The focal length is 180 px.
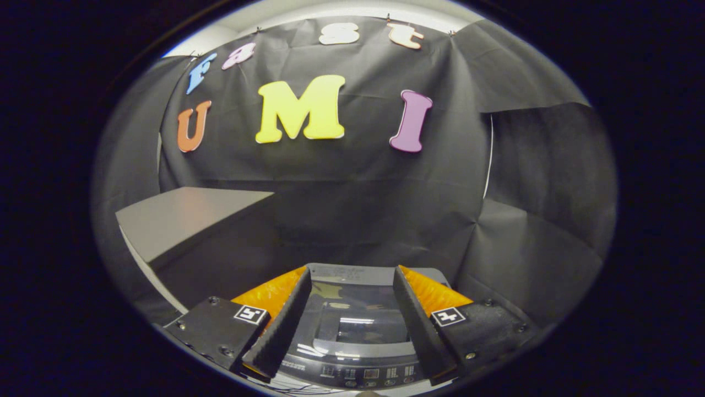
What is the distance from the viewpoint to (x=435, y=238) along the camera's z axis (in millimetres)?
725

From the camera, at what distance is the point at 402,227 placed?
0.76 meters

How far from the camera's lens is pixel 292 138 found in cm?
60.3

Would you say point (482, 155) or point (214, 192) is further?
point (482, 155)

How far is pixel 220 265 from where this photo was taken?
0.17 meters

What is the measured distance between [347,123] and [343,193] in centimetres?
31.4

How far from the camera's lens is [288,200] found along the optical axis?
685 millimetres

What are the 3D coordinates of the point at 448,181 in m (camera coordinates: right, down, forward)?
(0.372, -0.091, 0.655)

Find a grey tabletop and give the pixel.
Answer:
[182, 220]

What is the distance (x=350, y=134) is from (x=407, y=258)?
0.68m

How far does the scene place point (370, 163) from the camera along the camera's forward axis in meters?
0.67

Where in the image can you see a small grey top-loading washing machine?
(352, 326)

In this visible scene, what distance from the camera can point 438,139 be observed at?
63.6 cm

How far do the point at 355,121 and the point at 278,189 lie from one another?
0.43 metres

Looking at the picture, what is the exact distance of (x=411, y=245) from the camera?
0.78m

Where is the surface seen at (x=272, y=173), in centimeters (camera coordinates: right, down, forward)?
(-33.8, -12.1, 64.5)

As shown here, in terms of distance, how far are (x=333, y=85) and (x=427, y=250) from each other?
35.59 inches

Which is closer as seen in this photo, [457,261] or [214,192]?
[214,192]
